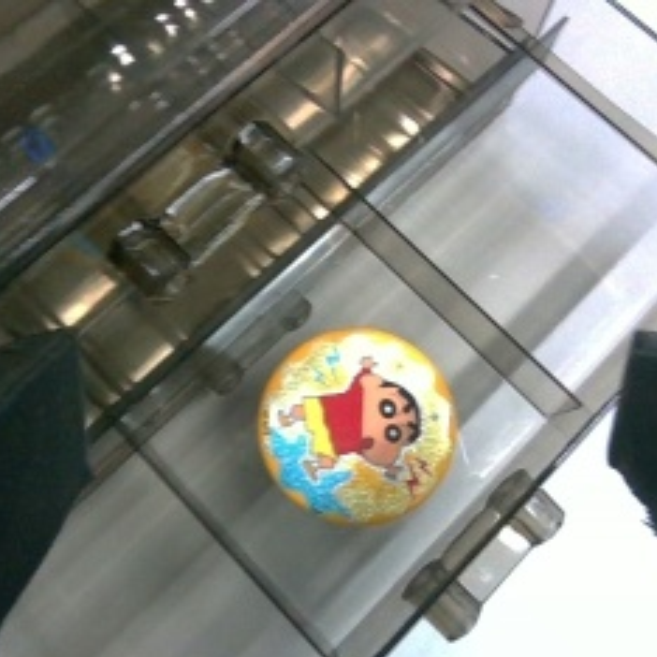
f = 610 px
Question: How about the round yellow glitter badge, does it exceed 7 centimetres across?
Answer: No

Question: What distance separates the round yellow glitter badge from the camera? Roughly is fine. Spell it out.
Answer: Fourteen centimetres

